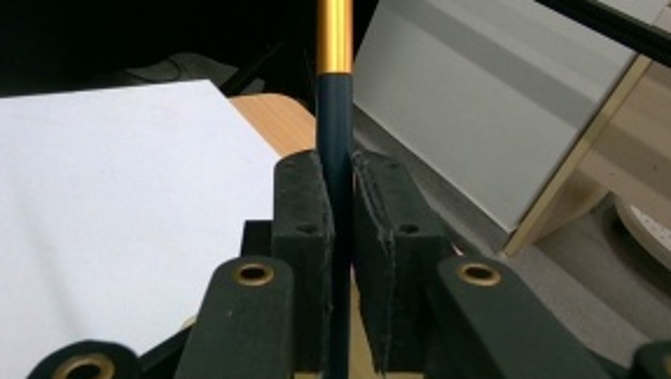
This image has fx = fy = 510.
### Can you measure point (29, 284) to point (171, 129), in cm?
Approx. 17.1 centimetres.

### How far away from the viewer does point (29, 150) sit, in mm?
Approx. 319 millimetres.

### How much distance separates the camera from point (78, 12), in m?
Approx. 0.985 metres.

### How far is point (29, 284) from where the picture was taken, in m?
Approx. 0.249 metres.

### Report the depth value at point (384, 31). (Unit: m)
Approx. 1.590 metres.

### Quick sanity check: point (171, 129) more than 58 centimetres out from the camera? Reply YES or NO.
NO.

